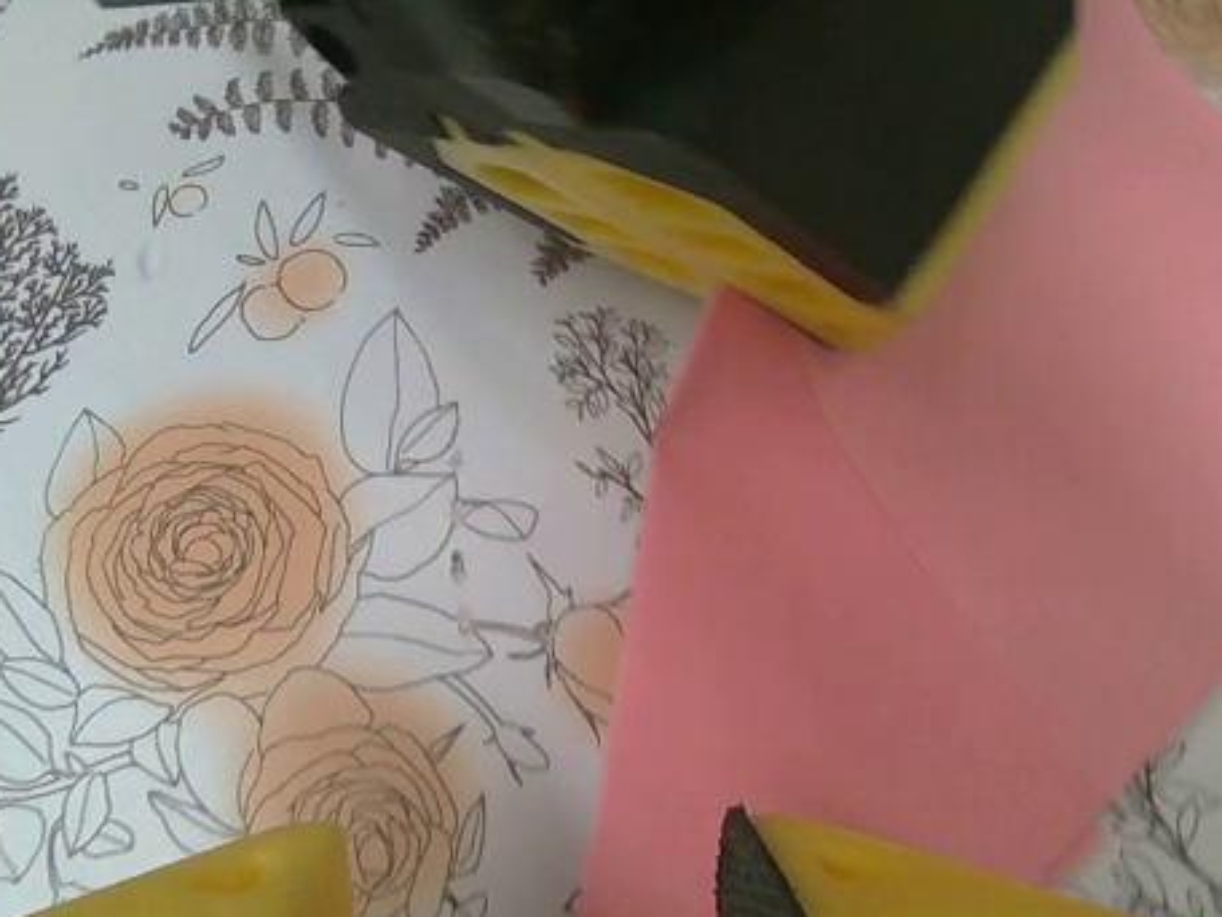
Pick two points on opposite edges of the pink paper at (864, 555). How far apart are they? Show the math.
Real span: about 7.9 cm
Endpoints: (686, 370), (1103, 802)
Span in pixels = sqrt((1103 - 686)^2 + (802 - 370)^2) = 600 px
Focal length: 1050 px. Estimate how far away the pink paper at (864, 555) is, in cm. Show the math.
Distance from the camera = focal length * real span / span in pixels = 1050 * 7.9 / 600 = 13.8 cm
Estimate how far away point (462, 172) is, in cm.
12.2
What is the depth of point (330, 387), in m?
0.15
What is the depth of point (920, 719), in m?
0.14
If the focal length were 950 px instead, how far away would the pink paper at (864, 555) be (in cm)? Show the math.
Distance from the camera = focal length * real span / span in pixels = 950 * 7.9 / 600 = 12.5 cm
